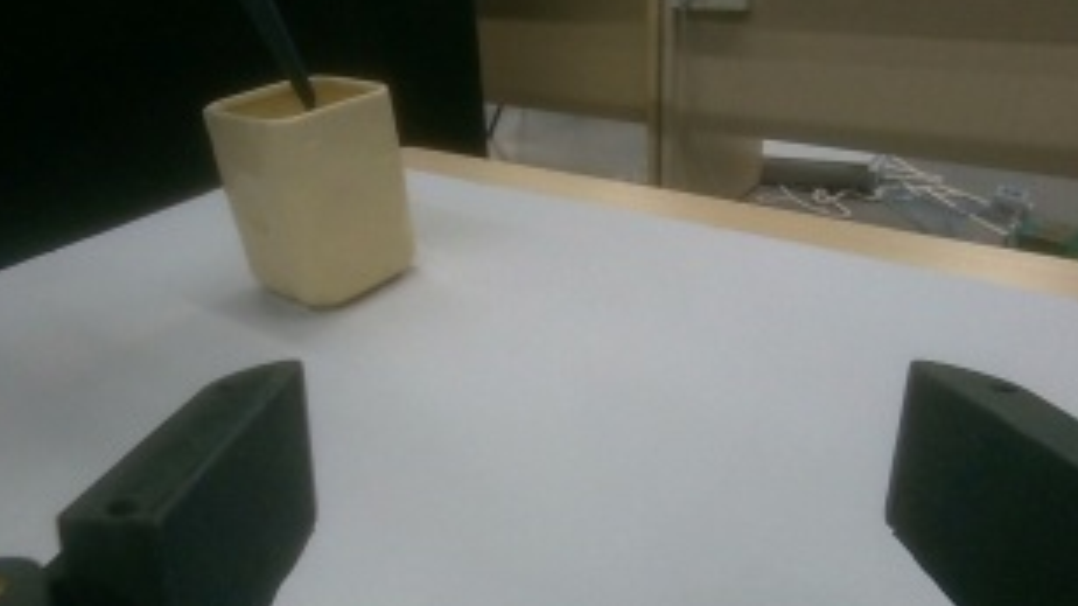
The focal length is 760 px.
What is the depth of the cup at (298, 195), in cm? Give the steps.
Actual span ~ 9.9 cm
Opposite edges: (231, 215), (402, 166)
Span in pixels = sqrt((402 - 231)**2 + (215 - 166)**2) = 178 px
Depth = focal length * actual span / span in pixels = 760 * 9.9 / 178 = 42.3 cm
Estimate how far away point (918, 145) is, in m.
1.480
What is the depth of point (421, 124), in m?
1.255
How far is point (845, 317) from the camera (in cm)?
38.3
